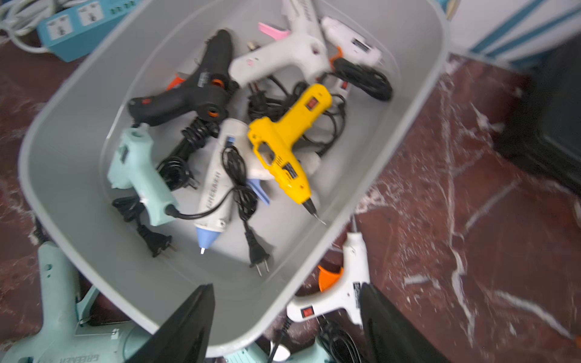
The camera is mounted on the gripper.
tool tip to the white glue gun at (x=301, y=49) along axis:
26.9 centimetres
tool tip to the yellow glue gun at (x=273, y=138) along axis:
17.4 centimetres
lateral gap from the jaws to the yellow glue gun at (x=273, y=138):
left 1.6 centimetres
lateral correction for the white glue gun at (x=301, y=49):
right
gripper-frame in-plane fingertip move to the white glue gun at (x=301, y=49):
right 2.0 centimetres; up 11.1 centimetres
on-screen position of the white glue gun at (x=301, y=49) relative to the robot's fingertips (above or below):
above
